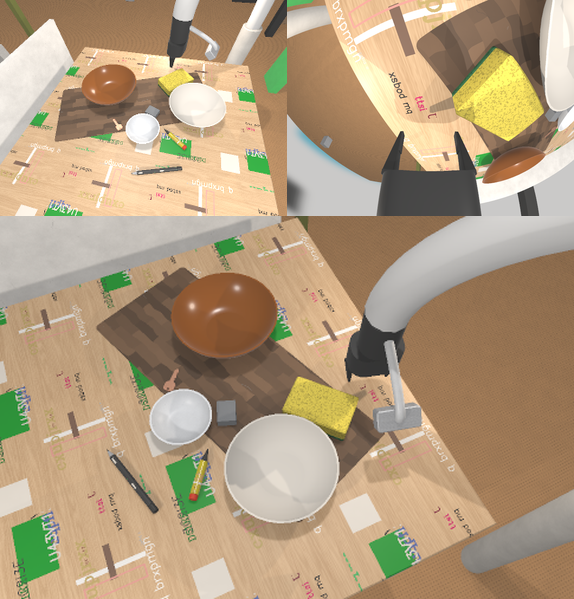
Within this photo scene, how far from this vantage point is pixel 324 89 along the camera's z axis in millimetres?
1033

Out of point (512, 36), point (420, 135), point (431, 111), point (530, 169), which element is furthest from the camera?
point (530, 169)

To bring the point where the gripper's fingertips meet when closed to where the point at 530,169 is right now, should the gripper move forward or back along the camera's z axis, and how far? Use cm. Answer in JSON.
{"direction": "forward", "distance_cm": 28.3}

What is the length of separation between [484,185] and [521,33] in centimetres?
64.8

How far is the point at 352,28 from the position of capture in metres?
0.080

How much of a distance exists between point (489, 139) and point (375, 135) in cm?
172.6

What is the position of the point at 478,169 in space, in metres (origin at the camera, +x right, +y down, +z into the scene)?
(0.155, 0.201, 0.321)

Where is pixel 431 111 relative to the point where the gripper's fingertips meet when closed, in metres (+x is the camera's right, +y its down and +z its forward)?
(0.003, -0.027, 0.013)

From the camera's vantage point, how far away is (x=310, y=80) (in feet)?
3.012

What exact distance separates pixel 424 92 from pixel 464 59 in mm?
58

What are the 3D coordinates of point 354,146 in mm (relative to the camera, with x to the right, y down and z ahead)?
(-1573, 801, 1952)

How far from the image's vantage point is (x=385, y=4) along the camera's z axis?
0.225 feet

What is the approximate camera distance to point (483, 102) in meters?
0.097

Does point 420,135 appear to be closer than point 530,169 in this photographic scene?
Yes

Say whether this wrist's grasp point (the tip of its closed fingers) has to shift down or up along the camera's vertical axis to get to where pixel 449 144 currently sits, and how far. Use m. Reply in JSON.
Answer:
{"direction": "down", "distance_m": 0.035}

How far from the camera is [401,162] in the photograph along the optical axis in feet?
7.310

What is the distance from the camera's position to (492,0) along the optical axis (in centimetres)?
6.1

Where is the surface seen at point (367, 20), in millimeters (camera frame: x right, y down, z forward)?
(-60, -82, 77)

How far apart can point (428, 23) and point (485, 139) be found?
202 millimetres

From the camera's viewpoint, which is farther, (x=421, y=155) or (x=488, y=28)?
(x=421, y=155)

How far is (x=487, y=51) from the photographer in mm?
96

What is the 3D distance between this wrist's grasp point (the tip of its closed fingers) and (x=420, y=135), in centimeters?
5.5

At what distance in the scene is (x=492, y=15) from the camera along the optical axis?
0.072 meters

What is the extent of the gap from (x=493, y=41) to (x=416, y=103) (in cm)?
11.1

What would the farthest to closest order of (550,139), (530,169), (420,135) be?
(530,169) → (550,139) → (420,135)

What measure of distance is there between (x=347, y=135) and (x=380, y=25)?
2242 millimetres

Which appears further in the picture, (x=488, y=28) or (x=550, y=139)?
(x=550, y=139)
